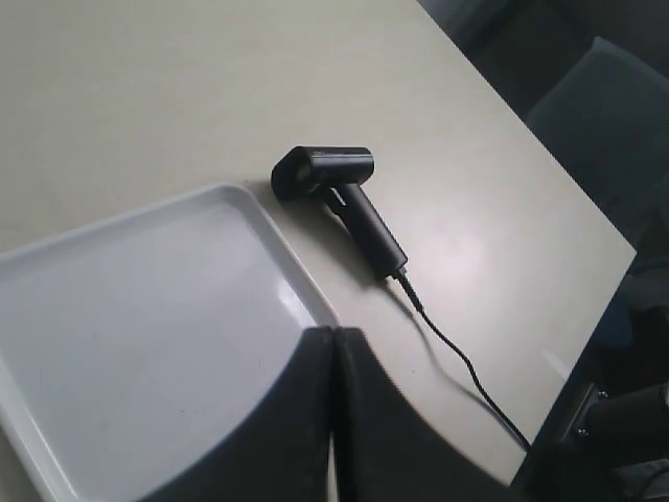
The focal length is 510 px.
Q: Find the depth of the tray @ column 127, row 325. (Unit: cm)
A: 39.0 centimetres
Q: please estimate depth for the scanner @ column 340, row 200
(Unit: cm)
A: 54.3 centimetres
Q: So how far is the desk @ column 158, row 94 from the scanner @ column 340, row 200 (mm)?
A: 216 millimetres
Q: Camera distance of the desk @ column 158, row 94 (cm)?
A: 53.2 centimetres
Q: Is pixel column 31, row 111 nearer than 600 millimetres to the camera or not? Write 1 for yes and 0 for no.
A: 1
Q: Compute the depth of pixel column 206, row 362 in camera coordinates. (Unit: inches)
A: 15.9 inches
